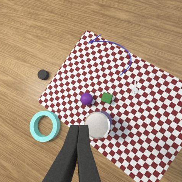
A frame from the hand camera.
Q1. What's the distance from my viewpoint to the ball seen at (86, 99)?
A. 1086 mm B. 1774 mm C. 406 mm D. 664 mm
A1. C

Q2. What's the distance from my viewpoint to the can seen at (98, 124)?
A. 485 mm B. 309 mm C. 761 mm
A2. B

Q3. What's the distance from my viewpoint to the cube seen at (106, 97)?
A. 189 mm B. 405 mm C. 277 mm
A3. B

